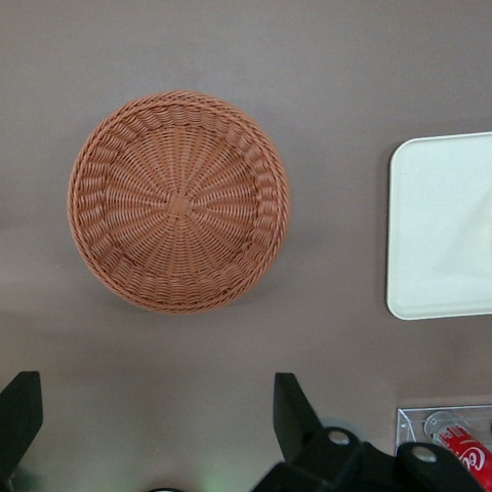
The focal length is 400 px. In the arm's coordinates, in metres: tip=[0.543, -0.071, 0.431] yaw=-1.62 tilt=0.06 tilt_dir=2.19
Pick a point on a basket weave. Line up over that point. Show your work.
Basket weave: at (179, 204)
Spot straight below the gripper: (193, 229)
Gap right in the image ≈ -0.019 m
Gap up in the image ≈ 0.036 m
Image right, in the arm's axes = (cos(yaw), sin(yaw)) = (cos(-1.62), sin(-1.62)) = (-0.049, -0.999)
Image up, in the arm's axes = (-sin(yaw), cos(yaw)) = (0.999, -0.049)
Move = gap right · image right + gap up · image up = -0.019 · (-0.049, -0.999) + 0.036 · (0.999, -0.049) = (0.037, 0.017) m
New position = tip + move = (0.543, -0.071) + (0.037, 0.017) = (0.580, -0.054) m
Length of the move = √(0.037² + 0.017²) = 0.041 m
Already lined up (within 0.02 m)? 0.041 ≥ 0.02, so no
